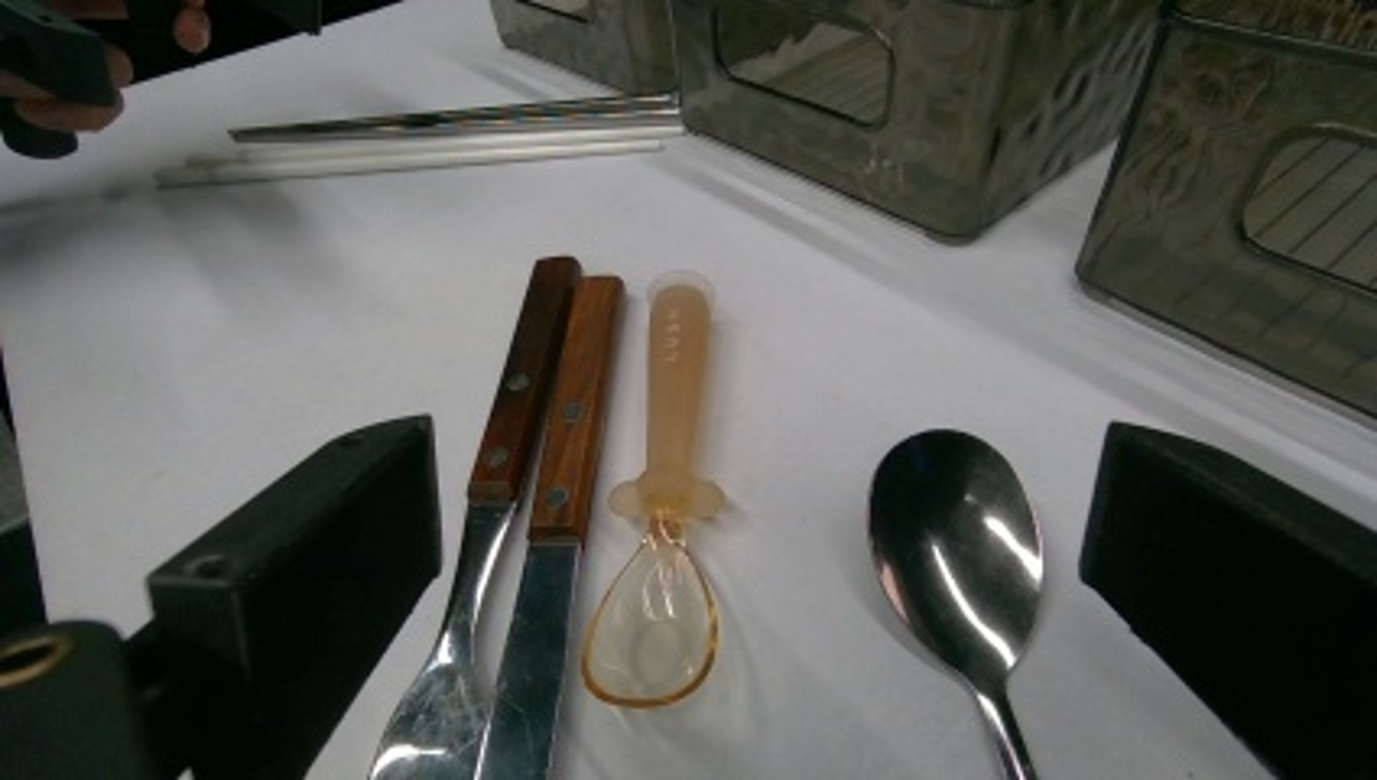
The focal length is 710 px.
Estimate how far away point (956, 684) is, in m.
0.13
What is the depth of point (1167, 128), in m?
0.17
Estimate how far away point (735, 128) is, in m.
0.29
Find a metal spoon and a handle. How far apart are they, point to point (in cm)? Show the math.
Metal spoon: at (953, 524), depth ≈ 14.4 cm
Handle: at (576, 427), depth ≈ 18.3 cm
Offset across the image ≈ 8.5 cm
Depth offset = 18.3 - 14.4 = 3.9 cm
Total distance = √(offset across the image² + depth offset²) = √(8.5² + 3.9²) = 9.4 cm
